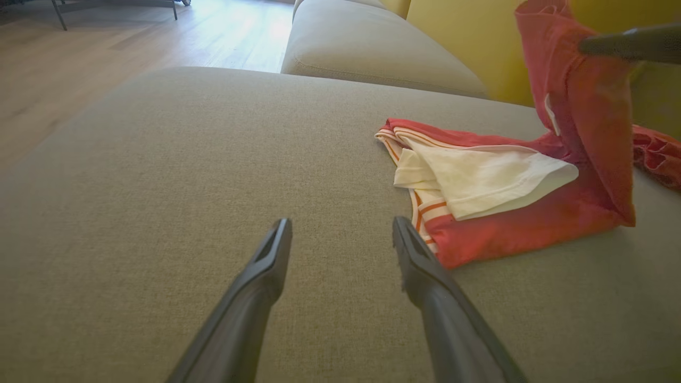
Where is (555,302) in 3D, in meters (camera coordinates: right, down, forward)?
(0.173, 0.080, 0.202)

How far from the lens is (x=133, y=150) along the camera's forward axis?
23.9 centimetres

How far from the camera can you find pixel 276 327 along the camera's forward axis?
0.163 metres

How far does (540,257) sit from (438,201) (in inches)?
4.17

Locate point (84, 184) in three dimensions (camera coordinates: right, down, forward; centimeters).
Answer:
(-21.0, -1.5, 20.5)

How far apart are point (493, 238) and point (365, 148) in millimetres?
152

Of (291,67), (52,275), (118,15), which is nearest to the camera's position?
(52,275)

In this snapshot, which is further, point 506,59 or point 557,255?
point 506,59

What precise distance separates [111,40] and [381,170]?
1986 millimetres

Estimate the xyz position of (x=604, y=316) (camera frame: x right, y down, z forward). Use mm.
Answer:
(220, 95, 204)

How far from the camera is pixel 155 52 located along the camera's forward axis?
4.542 ft

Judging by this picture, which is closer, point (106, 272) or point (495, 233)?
point (106, 272)

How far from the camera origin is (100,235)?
177 mm

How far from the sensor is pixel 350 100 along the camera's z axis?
1.216 ft

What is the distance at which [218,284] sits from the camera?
0.557ft

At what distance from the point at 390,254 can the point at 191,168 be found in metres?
0.188

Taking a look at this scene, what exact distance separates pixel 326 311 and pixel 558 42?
26.1cm

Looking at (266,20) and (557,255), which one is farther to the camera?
(266,20)

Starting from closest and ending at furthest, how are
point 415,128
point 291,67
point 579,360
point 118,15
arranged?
point 579,360
point 415,128
point 291,67
point 118,15

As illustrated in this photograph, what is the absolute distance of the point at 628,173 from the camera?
211mm

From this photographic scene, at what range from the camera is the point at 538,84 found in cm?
21.6

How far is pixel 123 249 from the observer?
173 millimetres

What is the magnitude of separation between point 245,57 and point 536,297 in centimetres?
176.6
